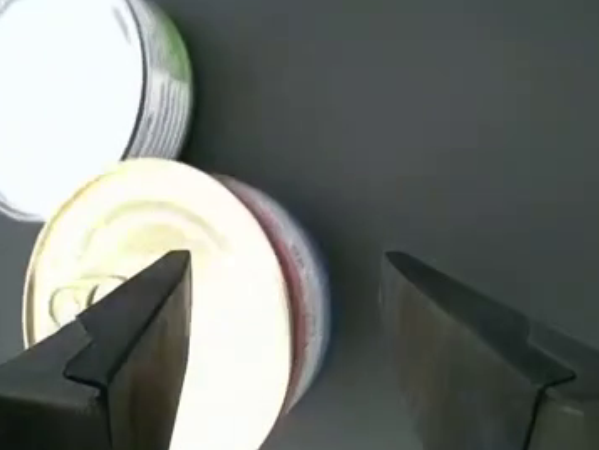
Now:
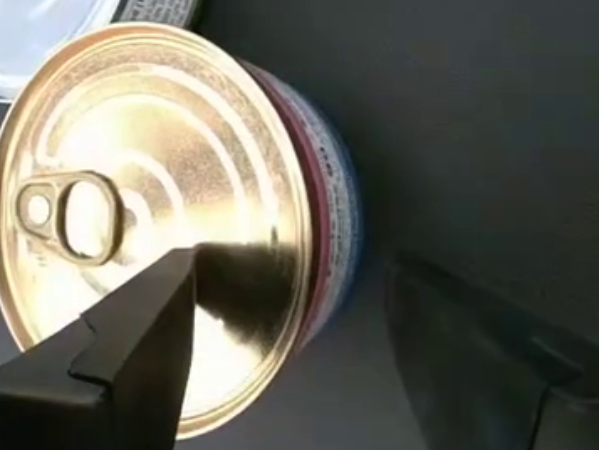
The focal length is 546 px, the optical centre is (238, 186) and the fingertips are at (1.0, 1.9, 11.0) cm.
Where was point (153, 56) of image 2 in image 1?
[161, 183]
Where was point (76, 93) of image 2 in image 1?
[96, 215]
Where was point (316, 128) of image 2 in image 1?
[289, 230]
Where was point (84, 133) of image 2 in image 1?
[103, 247]
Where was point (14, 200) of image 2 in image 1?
[47, 301]
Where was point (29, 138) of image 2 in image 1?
[57, 252]
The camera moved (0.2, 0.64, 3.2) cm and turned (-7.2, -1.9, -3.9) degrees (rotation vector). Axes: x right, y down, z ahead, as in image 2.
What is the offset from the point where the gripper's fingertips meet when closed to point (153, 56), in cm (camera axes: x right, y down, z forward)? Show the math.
In image 1: (161, 183)
Lens distortion: small
Corrected for the turn = (161, 183) rotated by (7.2, 1.9, 3.9) degrees = (182, 110)
Disparity in y = 110 - 56 = 54 px
Pixels from centre = 110 - 186 = -76 px
Depth = (focal length * move down - pixels from centre * move ahead) / disparity = (546 * 0.64 - (-76) * 3.2) / 54 = (349.44 - (-243.2)) / 54 = 592.64 / 54 = 11.0 cm
Right of the camera = (x - centre x) * depth / focal length = (153 - 238) * 11.0 / 546 = -1.7 cm
Down from the camera = (y - centre y) * depth / focal length = (56 - 186) * 11.0 / 546 = -2.6 cm
From the fingertips = (right, down, depth) - fingertips = (-1.7, -2.6, 11.0) - (1.0, 1.9, 11.0) = (-2.7, -4.5, 0.0) cm
Is that point where the fingertips would close? no
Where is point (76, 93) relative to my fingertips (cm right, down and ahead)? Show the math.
In image 1: (96, 215)
Lens distortion: small
Corrected for the turn = (96, 215) rotated by (7.2, 1.9, 3.9) degrees = (116, 137)
Disparity in y = 137 - 93 = 44 px
Pixels from centre = 137 - 186 = -49 px
Depth = (focal length * move down - pixels from centre * move ahead) / disparity = (546 * 0.64 - (-49) * 3.2) / 44 = (349.44 - (-156.8)) / 44 = 506.24 / 44 = 11.5 cm
Right of the camera = (x - centre x) * depth / focal length = (76 - 238) * 11.5 / 546 = -3.4 cm
Down from the camera = (y - centre y) * depth / focal length = (93 - 186) * 11.5 / 546 = -2.0 cm
From the fingertips = (right, down, depth) - fingertips = (-3.4, -2.0, 11.5) - (1.0, 1.9, 11.0) = (-4.4, -3.9, 0.5) cm
Is that point where the fingertips would close? no
